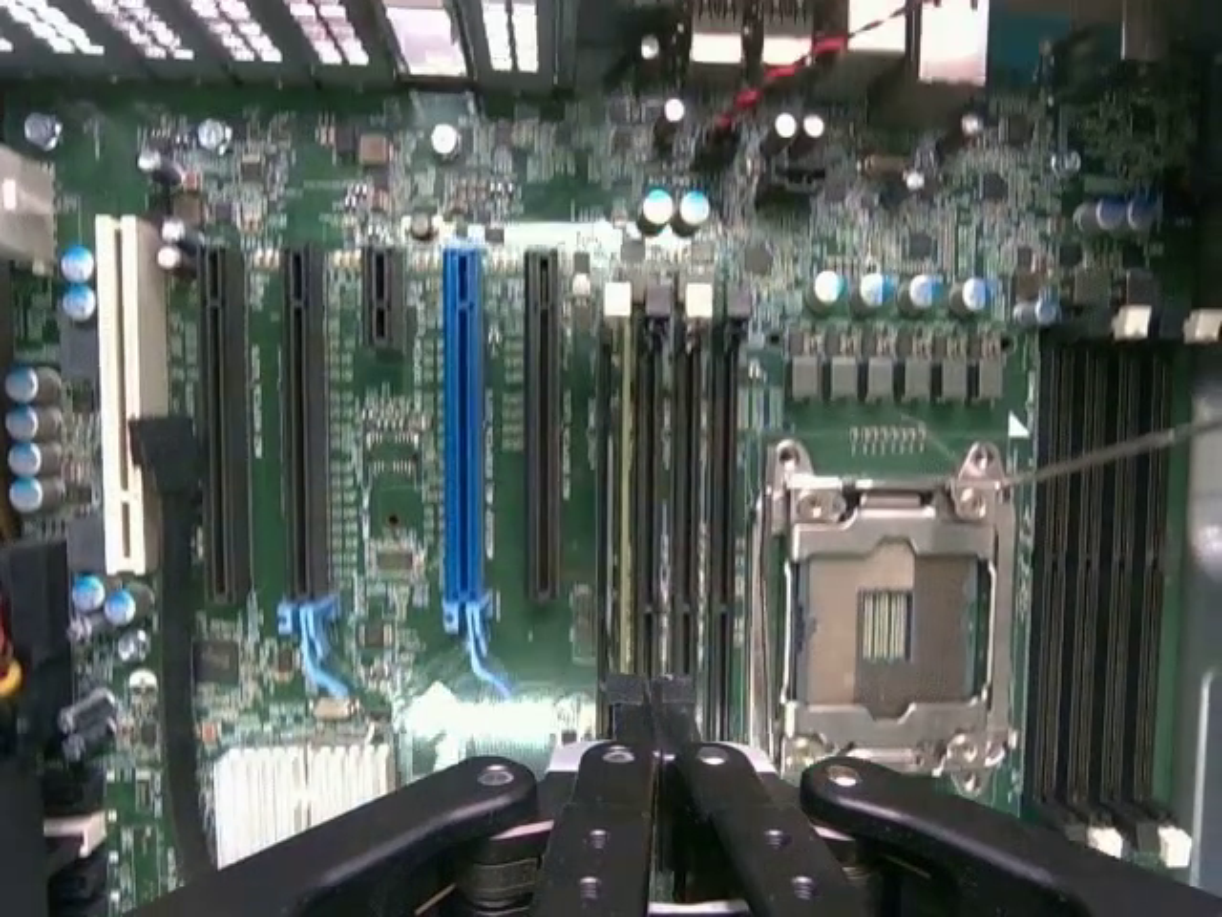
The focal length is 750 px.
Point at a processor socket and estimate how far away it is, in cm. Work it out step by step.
Position in the image: (883, 612)
Edges: (784, 617), (1011, 614)
Span in the image = √((1011 - 784)² + (617 - 614)²) = 227 px
Physical span ≈ 6.7 cm
Distance from the camera = focal length · physical span / span in the image = 750 · 6.7 / 227 = 22.1 cm
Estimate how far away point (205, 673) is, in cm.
19.8
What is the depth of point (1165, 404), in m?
0.21
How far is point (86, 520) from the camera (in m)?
0.19
